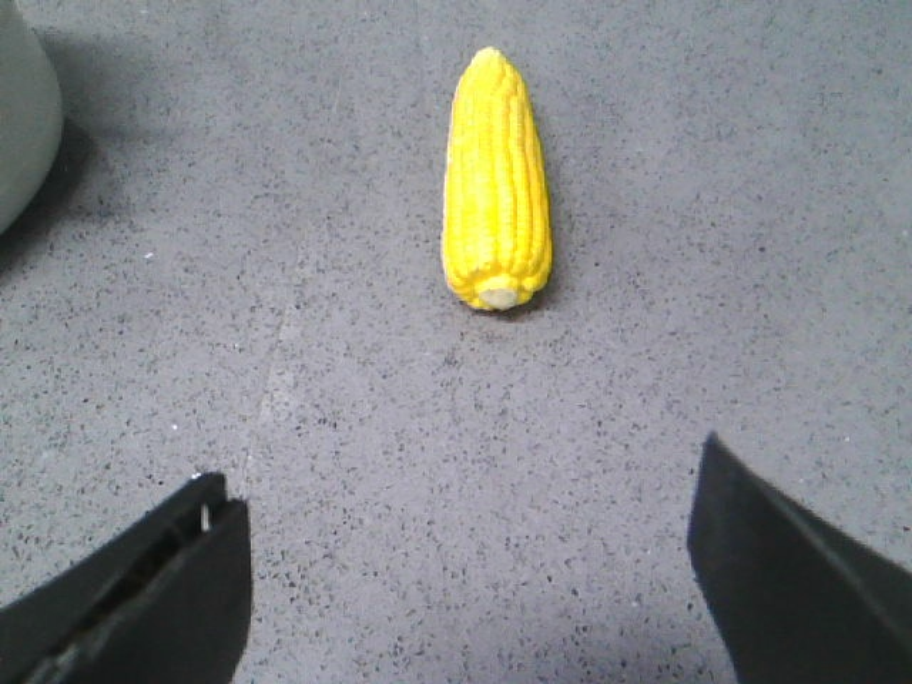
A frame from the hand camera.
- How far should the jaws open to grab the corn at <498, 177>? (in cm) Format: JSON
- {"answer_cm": 4.9}
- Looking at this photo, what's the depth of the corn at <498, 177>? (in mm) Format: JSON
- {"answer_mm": 329}
